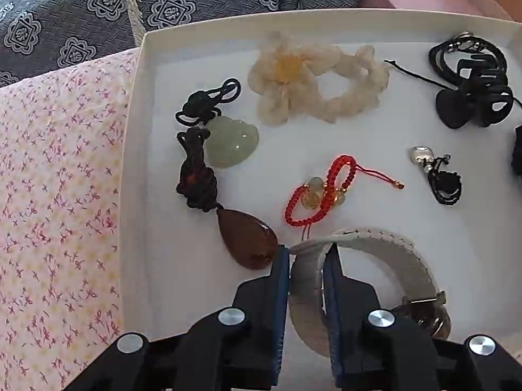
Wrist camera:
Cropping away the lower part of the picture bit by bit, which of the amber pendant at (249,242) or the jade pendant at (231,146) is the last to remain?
the jade pendant

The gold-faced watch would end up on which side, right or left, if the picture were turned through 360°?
right

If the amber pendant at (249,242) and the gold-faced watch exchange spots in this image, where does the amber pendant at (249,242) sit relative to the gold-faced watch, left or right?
right

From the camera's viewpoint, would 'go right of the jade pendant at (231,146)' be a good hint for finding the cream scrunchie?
yes

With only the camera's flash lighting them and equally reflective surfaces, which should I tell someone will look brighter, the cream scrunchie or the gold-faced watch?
the gold-faced watch

